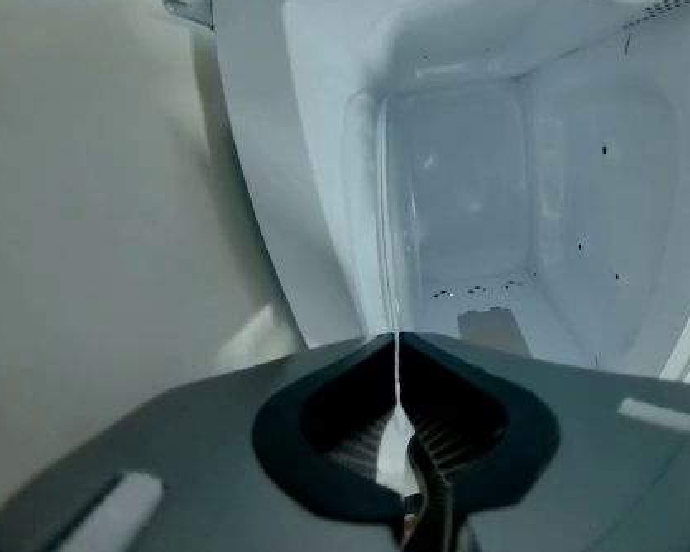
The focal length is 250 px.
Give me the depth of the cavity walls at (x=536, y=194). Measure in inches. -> 9.6 inches.
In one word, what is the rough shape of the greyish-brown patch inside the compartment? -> Rectangle
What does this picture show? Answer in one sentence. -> A dark gripper is in front of an open, empty-looking white compartment that resembles the inside of an appliance.
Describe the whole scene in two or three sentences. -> A close-up view looks past a dark grey and black gripper into a white, glossy compartment with small holes in its walls. A greyish-brown patch is visible inside the compartment. A plain pale surface fills the left side of the view.
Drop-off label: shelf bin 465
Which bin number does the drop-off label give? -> Bin 465
